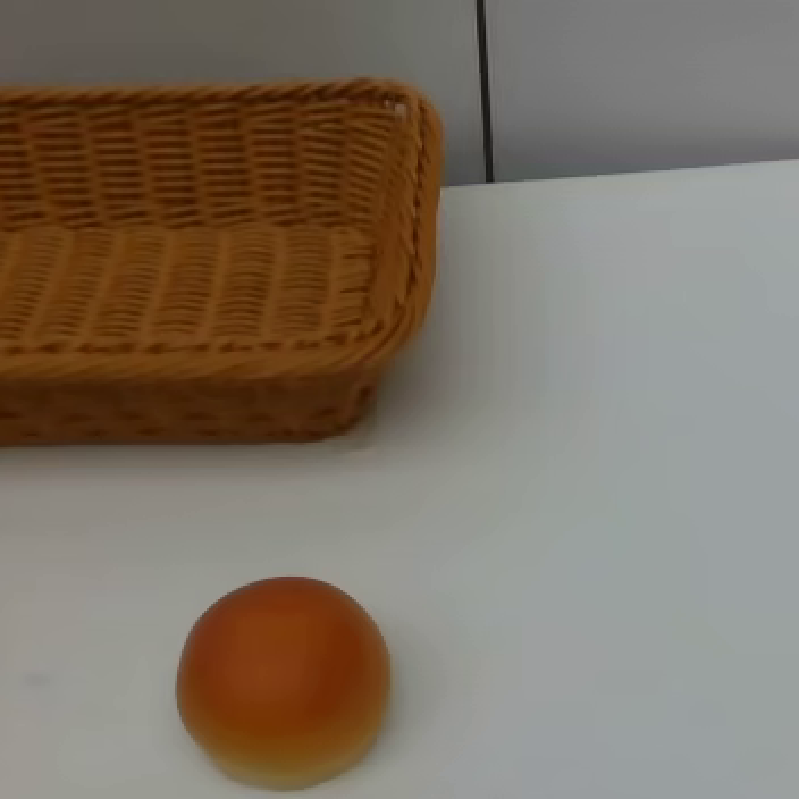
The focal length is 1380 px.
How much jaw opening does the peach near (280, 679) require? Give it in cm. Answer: Around 6.4 cm, I'd say.
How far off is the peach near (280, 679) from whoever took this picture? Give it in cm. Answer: Estimated at 41.2 cm.
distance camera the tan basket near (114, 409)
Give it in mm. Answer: It's about 525 mm away.
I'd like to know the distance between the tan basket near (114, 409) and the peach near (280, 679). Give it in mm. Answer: The distance is about 167 mm.
